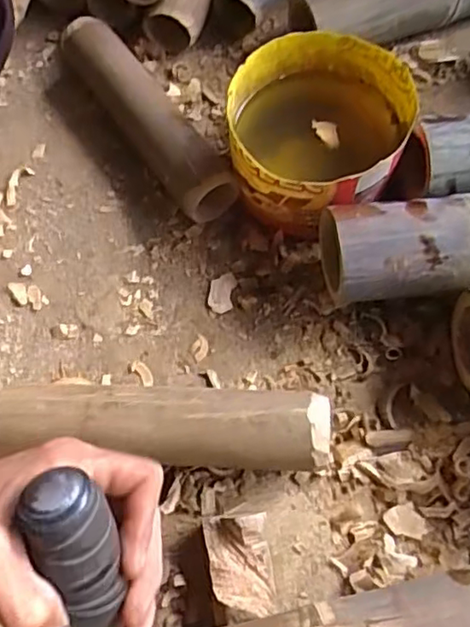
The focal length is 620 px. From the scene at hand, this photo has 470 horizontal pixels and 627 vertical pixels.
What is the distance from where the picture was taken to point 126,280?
536 mm

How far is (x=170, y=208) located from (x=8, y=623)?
1.239 ft

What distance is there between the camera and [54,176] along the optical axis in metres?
0.576

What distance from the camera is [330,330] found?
0.517 meters

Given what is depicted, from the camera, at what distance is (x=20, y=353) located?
0.518 metres

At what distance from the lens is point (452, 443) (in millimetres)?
481

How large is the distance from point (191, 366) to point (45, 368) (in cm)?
12.1

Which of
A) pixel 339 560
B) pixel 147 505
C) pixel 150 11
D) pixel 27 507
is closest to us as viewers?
pixel 27 507

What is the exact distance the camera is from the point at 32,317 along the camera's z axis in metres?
0.528

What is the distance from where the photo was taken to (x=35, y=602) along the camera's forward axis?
246 millimetres

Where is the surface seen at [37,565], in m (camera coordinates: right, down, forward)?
(-0.078, 0.099, 0.248)

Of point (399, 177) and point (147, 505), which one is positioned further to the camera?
point (399, 177)

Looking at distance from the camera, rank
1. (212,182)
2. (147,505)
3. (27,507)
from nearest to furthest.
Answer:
(27,507) < (147,505) < (212,182)

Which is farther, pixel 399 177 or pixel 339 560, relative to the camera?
pixel 399 177

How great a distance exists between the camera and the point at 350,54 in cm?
51.8

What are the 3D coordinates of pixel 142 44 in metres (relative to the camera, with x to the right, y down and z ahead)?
(-0.094, -0.273, 0.614)

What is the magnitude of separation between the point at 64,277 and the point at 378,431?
29.2cm

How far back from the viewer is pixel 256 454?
427mm

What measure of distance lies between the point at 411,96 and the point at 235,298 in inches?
8.58

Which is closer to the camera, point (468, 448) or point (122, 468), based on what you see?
point (122, 468)

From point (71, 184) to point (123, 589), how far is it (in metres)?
0.397

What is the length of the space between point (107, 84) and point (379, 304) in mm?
326

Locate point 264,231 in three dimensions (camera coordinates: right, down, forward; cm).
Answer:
(2.7, -7.4, 55.3)
